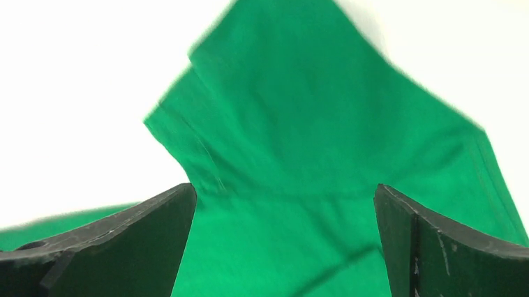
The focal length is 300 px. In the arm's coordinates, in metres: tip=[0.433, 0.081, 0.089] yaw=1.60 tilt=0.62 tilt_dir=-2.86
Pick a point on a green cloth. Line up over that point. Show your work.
Green cloth: pixel (292, 123)
Spot straight below the gripper: (302, 154)
Offset right in the image ≈ -0.006 m
Offset up in the image ≈ 0.022 m
Image right, in the arm's axes = (cos(yaw), sin(yaw)) = (cos(1.60), sin(1.60)) = (-0.029, 1.000)
Image up, in the arm's axes = (-sin(yaw), cos(yaw)) = (-1.000, -0.029)
Move = offset right * image right + offset up * image up = -0.006 * (-0.029, 1.000) + 0.022 * (-1.000, -0.029) = (-0.022, -0.007) m
New position = tip + move = (0.433, 0.081) + (-0.022, -0.007) = (0.411, 0.074) m
Length of the move = sqrt((-0.022)^2 + (-0.007)^2) = 0.023 m
Lined up before moving (within 0.02 m)? 0.023 >= 0.02, so no
